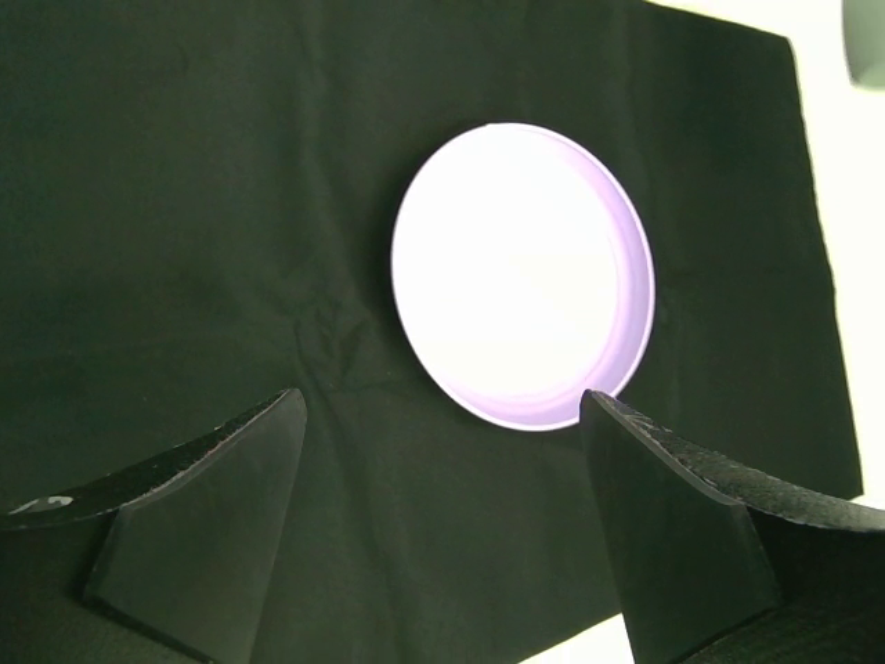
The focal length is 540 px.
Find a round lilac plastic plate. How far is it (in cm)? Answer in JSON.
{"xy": [520, 256], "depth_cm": 37.0}
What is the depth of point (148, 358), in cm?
27.4
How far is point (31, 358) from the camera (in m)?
0.254
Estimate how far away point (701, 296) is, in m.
0.445
